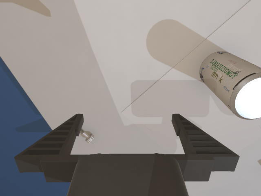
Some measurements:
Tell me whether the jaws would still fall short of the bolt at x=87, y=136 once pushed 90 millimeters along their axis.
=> Yes
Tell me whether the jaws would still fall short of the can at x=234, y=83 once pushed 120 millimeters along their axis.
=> No
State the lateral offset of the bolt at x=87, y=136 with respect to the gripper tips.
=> Left 0.084 meters
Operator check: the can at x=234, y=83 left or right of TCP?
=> Right
